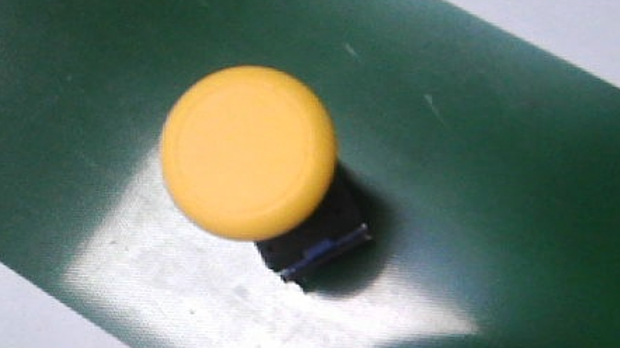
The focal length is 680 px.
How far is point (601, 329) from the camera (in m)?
0.205
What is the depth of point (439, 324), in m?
0.209
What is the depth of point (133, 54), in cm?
23.2
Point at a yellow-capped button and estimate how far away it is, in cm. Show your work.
Pixel: (250, 150)
Opposite edges: (162, 153), (335, 153)
Size in the image = 335 - 162 = 173 px
Physical size: about 3.9 cm
Distance from the camera = focal length * physical size / size in the image = 680 * 3.9 / 173 = 15.3 cm
